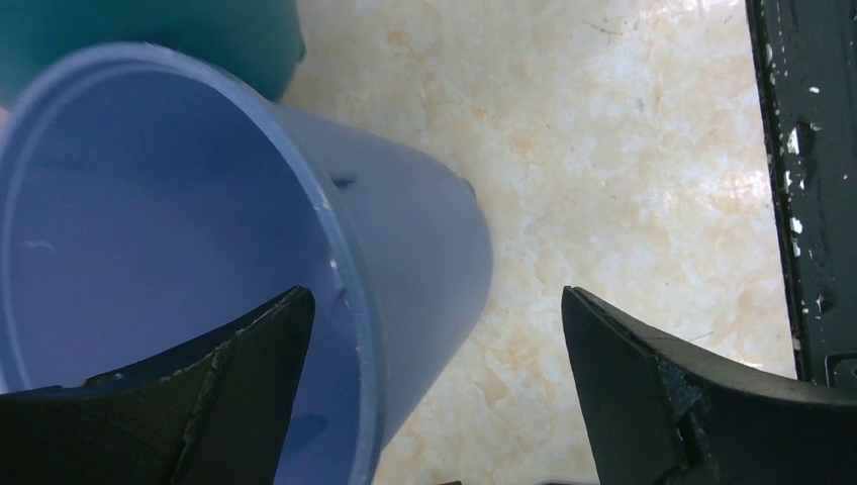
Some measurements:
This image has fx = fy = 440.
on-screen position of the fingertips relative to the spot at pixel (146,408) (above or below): Above
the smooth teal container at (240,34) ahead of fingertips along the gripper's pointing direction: 18.0 centimetres
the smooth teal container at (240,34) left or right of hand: Left
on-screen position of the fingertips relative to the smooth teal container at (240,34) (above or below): Below
